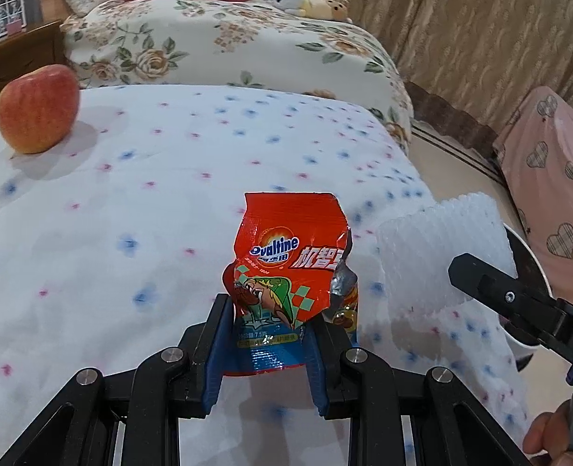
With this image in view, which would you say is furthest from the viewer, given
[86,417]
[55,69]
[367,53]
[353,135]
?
[367,53]

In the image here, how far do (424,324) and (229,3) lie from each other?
120.4 centimetres

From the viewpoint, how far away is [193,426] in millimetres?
109

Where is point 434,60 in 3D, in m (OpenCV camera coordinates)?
(1.012, -1.126, 1.495)

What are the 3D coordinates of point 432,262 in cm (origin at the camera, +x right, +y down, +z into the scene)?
(7.6, 1.5, 13.7)

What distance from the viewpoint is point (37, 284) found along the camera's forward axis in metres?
0.126

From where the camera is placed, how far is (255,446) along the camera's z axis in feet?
0.362

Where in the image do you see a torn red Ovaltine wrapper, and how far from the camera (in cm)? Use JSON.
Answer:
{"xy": [286, 277], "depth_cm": 10.9}

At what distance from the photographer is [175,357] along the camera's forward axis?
0.074 metres

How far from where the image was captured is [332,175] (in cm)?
25.4

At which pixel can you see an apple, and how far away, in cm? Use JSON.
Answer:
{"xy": [38, 108], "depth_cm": 15.5}

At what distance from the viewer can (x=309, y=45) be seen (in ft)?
2.445

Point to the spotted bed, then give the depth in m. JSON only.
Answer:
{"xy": [113, 211], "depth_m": 0.176}

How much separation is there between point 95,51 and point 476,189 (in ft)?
6.688

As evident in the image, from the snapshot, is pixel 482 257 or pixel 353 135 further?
pixel 353 135

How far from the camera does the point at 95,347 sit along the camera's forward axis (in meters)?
0.118

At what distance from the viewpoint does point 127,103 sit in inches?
10.62

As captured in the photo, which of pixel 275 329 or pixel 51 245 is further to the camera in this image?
pixel 51 245

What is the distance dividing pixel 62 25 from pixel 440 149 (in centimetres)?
215.2

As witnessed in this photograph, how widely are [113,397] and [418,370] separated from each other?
0.168 metres
